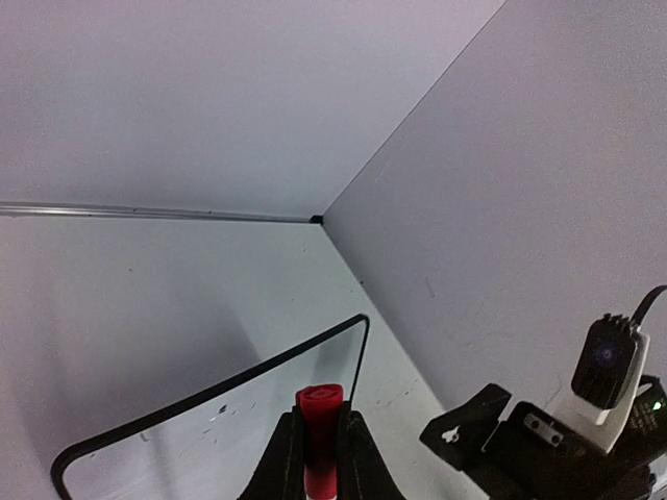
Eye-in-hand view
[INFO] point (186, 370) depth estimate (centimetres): 39.3
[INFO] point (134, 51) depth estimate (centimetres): 34.5
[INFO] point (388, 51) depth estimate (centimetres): 54.9
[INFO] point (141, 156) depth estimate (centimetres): 47.0
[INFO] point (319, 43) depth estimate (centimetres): 47.3
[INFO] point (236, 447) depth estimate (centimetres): 23.1
